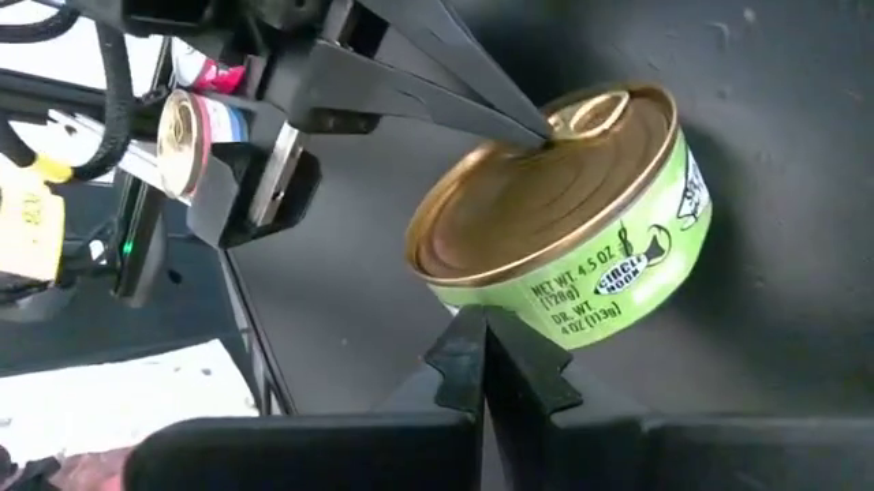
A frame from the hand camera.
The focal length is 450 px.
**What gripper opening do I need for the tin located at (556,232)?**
78 millimetres

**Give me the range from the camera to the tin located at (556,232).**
112 millimetres

